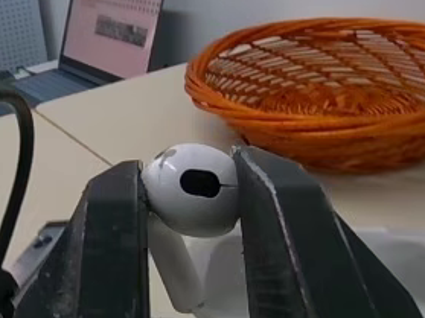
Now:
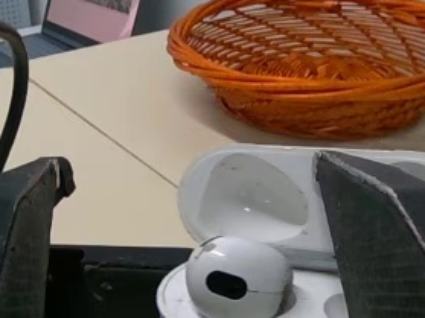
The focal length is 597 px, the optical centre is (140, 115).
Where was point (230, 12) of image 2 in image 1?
[246, 47]
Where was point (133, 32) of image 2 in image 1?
[149, 66]
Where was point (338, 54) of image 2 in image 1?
[357, 83]
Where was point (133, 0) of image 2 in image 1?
[148, 33]
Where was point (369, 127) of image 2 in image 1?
[393, 159]
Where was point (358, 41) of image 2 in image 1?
[376, 70]
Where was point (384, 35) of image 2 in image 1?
[402, 63]
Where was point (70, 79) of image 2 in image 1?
[88, 120]
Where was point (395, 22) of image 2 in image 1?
[412, 49]
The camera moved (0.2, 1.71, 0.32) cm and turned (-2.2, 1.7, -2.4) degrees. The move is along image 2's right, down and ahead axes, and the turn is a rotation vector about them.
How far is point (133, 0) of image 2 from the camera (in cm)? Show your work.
Match in image 1: (148, 33)
Lens distortion: small
With the camera's turn undone = (148, 33) rotated by (2.2, -1.7, 2.4) degrees = (134, 10)
Parallax in y = 10 - 0 = 10 px
Pixels from centre = 10 - 115 = -105 px
Depth = (focal length * move down - pixels from centre * move ahead) / parallax = (597 * 1.71 - (-105) * 0.32) / 10 = (1020.87 - (-33.6)) / 10 = 1054.47 / 10 = 105.4 cm
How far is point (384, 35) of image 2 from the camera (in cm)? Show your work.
Match in image 1: (402, 63)
Lens distortion: small
With the camera's turn undone = (402, 63) rotated by (2.2, -1.7, 2.4) degrees = (384, 51)
Parallax in y = 51 - 35 = 16 px
Pixels from centre = 51 - 115 = -64 px
Depth = (focal length * move down - pixels from centre * move ahead) / parallax = (597 * 1.71 - (-64) * 0.32) / 16 = (1020.87 - (-20.48)) / 16 = 1041.35 / 16 = 65.1 cm
